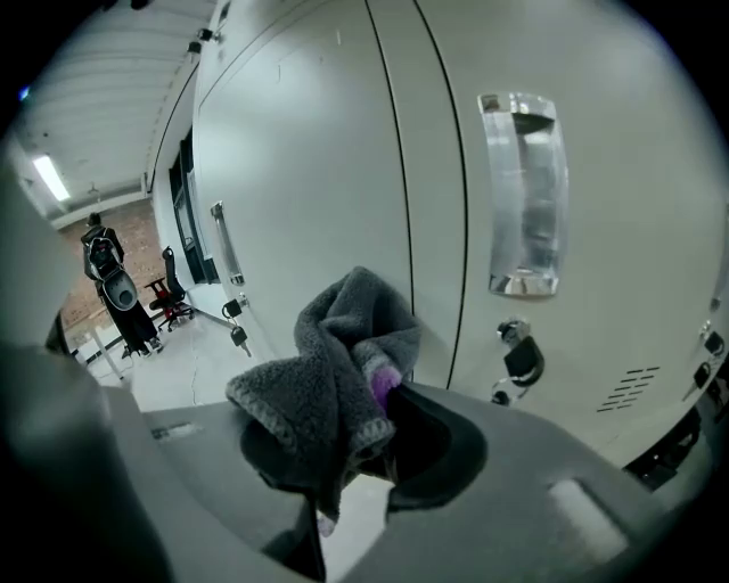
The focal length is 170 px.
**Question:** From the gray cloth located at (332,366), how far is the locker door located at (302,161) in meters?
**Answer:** ~0.124m

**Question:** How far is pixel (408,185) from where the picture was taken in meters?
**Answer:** ~0.077m

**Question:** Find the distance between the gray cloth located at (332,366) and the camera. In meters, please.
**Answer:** ~0.077m

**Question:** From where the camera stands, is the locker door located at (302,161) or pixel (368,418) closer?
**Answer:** Pixel (368,418)

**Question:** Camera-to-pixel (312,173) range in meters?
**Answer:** ~0.095m

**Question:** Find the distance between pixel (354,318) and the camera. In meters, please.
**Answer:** ~0.099m

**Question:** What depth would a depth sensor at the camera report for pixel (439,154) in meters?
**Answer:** ~0.063m

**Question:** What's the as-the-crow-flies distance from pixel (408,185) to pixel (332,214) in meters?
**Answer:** ~0.050m

